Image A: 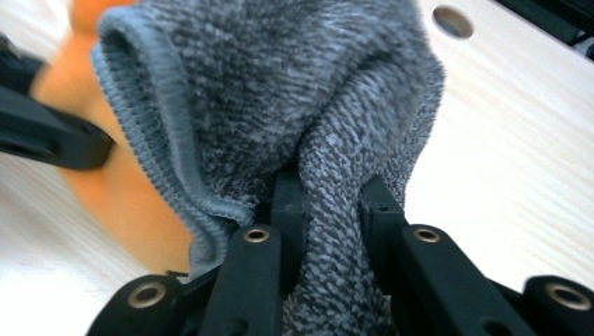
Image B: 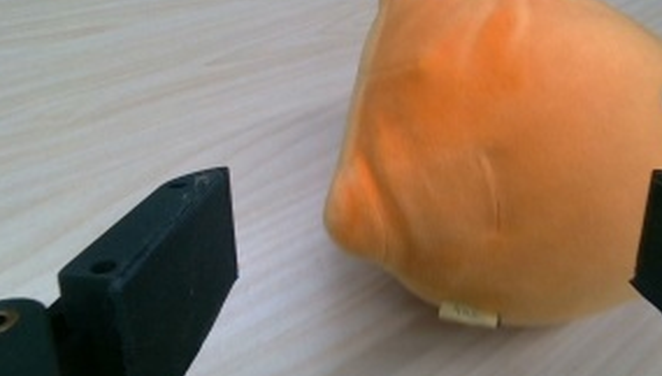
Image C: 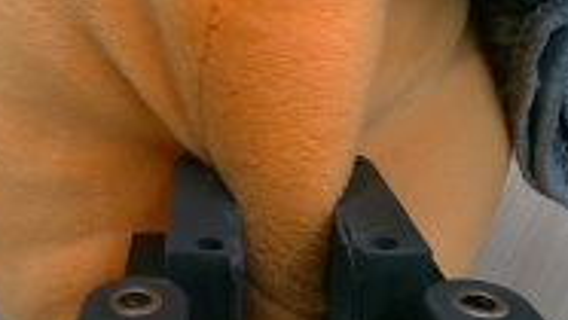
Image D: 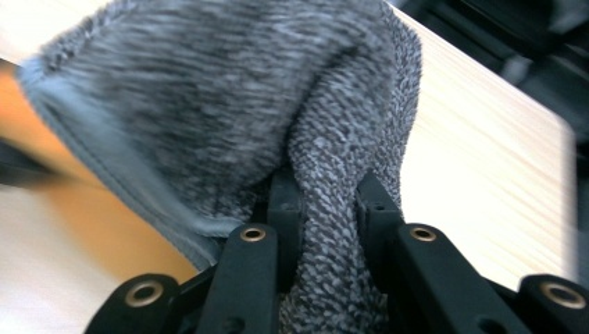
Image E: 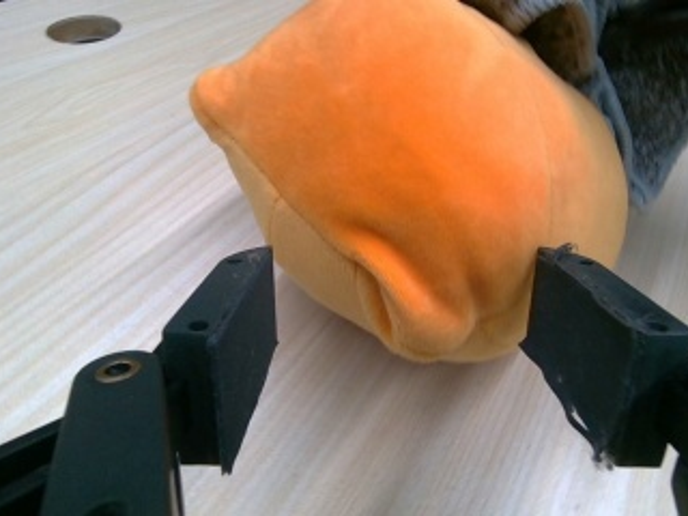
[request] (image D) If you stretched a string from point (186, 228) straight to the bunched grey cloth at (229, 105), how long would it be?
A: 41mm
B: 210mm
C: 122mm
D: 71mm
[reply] A
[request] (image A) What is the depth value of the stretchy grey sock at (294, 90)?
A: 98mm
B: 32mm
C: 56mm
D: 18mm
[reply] A
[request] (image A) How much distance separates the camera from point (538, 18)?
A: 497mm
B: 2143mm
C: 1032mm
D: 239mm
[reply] C
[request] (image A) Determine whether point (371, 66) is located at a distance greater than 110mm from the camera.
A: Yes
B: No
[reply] B
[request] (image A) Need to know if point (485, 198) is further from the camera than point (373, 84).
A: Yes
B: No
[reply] A
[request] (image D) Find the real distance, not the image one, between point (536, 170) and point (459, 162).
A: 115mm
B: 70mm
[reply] A
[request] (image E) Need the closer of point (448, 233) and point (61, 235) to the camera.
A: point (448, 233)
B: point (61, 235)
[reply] A
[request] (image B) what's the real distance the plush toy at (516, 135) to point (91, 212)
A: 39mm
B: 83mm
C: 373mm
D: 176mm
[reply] D
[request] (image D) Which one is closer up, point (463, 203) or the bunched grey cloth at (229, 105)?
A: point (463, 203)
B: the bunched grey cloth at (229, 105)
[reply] B
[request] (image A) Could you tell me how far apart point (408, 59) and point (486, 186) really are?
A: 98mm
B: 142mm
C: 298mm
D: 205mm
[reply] D
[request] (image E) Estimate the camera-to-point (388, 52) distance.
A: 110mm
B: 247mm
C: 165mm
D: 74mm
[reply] A
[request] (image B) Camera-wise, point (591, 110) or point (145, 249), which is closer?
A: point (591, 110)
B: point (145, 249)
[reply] B
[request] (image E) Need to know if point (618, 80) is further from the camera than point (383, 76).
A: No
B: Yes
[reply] B
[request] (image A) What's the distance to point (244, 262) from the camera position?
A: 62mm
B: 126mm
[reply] A
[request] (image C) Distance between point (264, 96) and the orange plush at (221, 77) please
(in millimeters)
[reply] 6mm
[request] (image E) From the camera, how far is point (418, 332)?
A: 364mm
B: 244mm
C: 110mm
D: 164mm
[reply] C
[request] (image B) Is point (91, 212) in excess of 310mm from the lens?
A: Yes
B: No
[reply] B
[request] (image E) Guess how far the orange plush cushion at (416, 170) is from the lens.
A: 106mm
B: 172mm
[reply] A
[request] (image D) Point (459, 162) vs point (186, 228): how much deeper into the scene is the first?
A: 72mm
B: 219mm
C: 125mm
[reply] B
